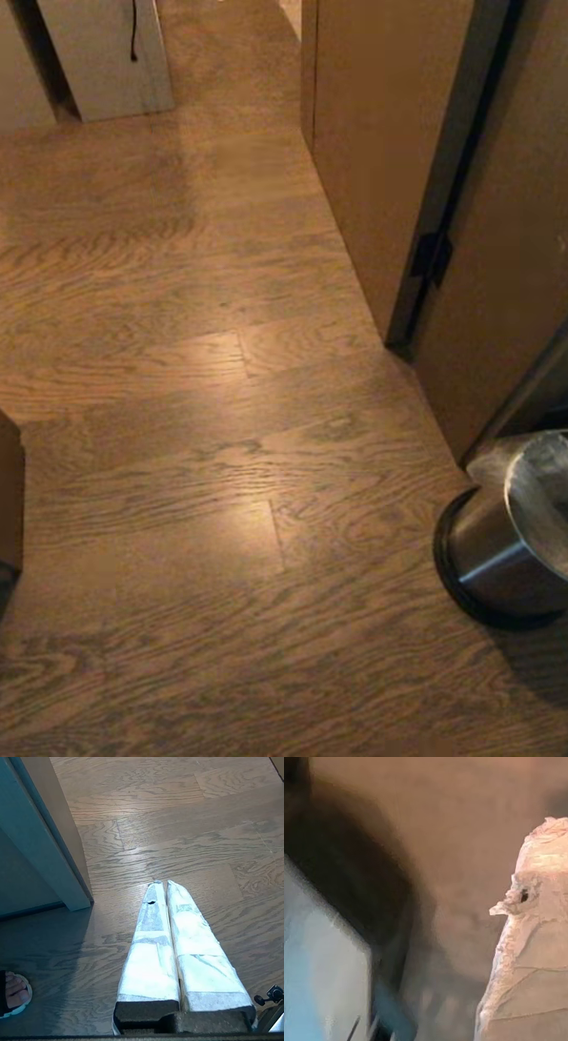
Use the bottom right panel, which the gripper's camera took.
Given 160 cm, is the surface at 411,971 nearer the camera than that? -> yes
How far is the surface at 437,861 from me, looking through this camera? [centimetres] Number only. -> 70.9
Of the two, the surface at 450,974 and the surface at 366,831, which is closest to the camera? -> surface at 366,831
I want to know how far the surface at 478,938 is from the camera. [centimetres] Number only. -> 78.1
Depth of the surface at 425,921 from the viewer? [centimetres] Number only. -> 78.8
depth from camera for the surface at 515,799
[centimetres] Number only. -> 61.5
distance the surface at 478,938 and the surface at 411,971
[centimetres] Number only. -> 14.7
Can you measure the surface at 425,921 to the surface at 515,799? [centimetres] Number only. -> 26.4
